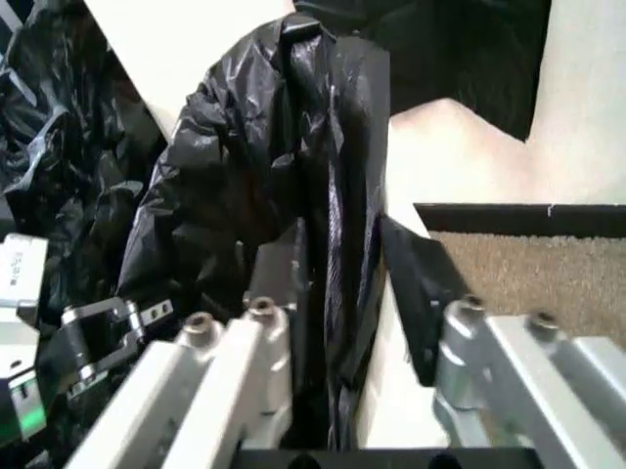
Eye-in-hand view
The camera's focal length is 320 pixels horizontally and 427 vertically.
Less than 35 centimetres between the lens and the surface at (459, 237)? No.
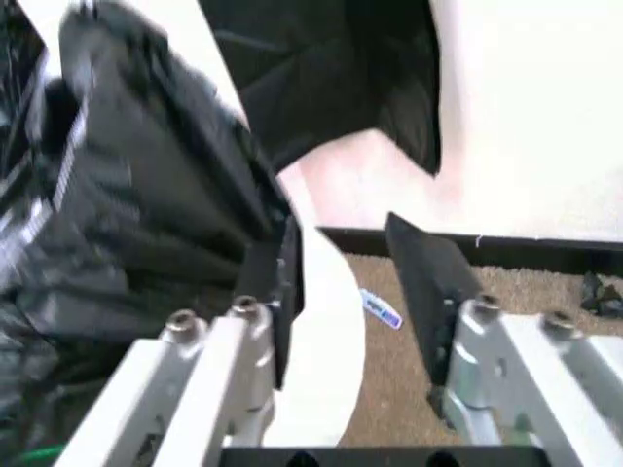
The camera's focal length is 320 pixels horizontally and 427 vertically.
Less than 20 centimetres between the lens and the surface at (517, 90)? No.
